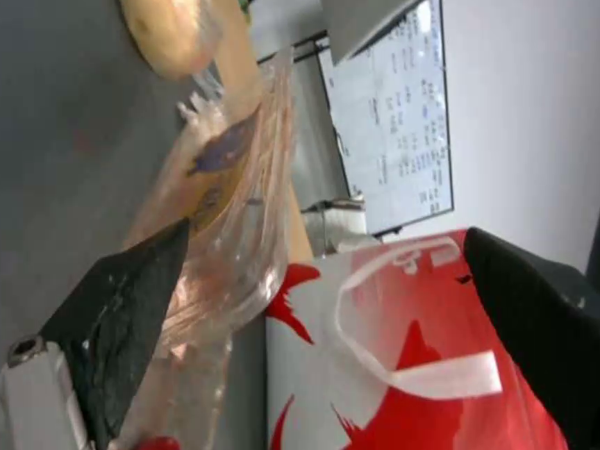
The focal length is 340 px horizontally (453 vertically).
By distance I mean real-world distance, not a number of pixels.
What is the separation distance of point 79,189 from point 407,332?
27.6 centimetres

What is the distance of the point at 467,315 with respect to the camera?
299 millimetres

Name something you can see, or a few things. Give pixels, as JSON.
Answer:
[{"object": "clear tray", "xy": [224, 214]}]

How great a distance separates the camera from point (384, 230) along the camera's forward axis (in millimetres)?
3587

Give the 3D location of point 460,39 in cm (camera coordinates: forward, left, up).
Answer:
(252.6, -120.1, 104.0)

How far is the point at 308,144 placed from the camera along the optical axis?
3.259 metres

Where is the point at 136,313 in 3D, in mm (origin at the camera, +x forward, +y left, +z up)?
(89, 44, -18)

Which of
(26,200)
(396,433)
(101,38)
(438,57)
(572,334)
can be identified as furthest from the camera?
(438,57)

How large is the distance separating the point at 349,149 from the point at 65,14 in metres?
2.995

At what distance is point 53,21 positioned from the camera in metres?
0.196

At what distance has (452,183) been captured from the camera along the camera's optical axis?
3.090m

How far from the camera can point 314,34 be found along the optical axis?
2749 mm

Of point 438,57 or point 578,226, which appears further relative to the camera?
point 578,226

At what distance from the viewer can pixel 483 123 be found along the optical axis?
9.201 ft

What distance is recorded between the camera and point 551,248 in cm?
334.3

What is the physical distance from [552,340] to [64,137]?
229 millimetres

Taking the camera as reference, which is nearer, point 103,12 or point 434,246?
point 103,12

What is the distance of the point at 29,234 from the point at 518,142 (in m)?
3.401
